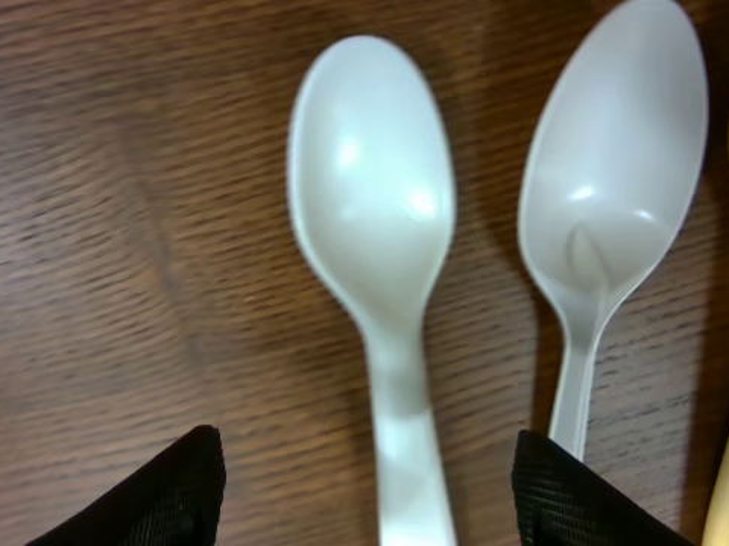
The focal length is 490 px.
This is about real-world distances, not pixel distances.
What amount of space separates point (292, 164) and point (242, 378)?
2.07 inches

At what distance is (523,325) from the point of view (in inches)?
4.75

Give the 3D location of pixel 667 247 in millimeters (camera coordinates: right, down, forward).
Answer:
(67, -6, 108)

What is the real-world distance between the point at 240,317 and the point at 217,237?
1.9 centimetres

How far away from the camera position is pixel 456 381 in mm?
123

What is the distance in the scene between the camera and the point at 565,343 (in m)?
0.12

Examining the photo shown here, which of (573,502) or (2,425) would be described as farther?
(2,425)

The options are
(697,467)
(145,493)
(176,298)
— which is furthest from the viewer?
(697,467)

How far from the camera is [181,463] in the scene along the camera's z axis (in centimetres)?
7.6

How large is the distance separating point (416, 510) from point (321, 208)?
83mm

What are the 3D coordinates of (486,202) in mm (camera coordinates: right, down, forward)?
(28, -16, 112)

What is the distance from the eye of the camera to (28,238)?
0.10 meters

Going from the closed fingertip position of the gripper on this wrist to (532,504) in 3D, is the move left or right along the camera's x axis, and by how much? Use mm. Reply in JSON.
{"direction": "right", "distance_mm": 28}

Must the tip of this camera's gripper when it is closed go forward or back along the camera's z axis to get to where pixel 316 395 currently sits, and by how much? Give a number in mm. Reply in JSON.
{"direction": "forward", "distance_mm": 25}

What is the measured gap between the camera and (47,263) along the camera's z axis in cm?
10.6

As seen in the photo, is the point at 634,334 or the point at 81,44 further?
the point at 634,334

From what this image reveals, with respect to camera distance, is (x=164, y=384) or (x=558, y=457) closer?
(x=558, y=457)

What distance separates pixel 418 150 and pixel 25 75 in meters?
0.08

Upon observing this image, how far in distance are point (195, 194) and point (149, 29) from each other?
3.3 cm

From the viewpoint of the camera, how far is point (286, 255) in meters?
0.11

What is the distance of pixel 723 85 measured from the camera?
109mm

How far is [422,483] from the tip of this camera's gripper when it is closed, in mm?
40

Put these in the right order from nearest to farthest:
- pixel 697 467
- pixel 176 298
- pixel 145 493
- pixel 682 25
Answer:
pixel 145 493 → pixel 682 25 → pixel 176 298 → pixel 697 467

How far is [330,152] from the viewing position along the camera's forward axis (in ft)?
0.32

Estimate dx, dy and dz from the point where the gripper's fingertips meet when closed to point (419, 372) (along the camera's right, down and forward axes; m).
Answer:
(0.013, -0.011, 0.024)

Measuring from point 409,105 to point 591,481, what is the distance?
0.236 ft

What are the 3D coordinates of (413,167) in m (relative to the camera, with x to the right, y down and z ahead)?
(0.010, -0.021, 0.099)
